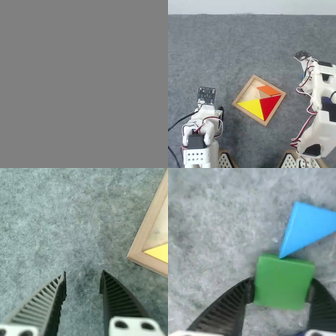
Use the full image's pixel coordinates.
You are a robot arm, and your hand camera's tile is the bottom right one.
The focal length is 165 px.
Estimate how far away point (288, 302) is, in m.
0.115
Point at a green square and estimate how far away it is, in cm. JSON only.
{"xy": [283, 282], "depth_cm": 10.9}
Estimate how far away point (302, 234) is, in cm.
9.6
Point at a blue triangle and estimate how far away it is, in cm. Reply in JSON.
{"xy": [311, 227], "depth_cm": 9.4}
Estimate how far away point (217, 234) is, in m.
0.103
